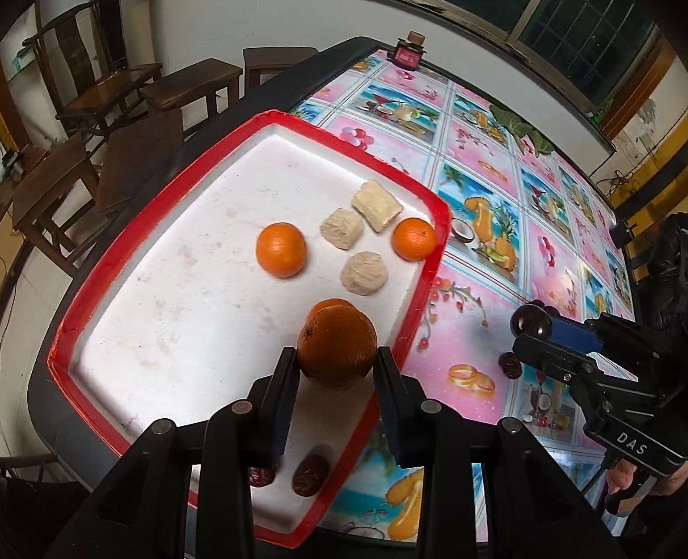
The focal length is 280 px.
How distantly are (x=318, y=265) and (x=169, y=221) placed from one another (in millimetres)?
126

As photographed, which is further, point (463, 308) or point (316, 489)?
point (463, 308)

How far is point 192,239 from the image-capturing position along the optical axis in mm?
187

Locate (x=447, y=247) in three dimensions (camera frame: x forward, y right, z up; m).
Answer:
(0.256, 0.102, 0.032)

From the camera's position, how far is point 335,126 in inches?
11.57

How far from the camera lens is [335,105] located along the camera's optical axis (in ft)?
1.037

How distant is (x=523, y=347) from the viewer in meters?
0.129

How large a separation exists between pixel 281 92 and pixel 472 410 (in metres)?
0.425

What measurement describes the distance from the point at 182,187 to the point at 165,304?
3.64 inches

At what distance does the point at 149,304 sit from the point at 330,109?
0.307 meters

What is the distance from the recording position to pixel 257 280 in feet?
0.619

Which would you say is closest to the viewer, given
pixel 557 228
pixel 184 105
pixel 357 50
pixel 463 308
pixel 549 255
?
pixel 463 308

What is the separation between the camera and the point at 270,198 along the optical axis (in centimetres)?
22.0

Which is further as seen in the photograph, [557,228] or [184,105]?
[184,105]

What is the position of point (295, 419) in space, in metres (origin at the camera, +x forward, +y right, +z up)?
(0.159, -0.031, -0.090)

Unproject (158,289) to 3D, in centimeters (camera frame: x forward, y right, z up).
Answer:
(16.5, -13.2, -0.7)

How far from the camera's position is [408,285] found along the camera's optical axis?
22.3 cm

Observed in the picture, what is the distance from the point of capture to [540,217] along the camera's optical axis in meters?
0.330

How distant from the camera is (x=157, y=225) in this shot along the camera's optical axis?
0.568ft

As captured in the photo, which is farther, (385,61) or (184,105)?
(184,105)

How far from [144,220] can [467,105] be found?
57.8 centimetres

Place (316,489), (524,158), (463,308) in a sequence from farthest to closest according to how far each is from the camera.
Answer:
(524,158) > (463,308) > (316,489)

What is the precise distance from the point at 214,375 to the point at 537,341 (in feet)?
0.640
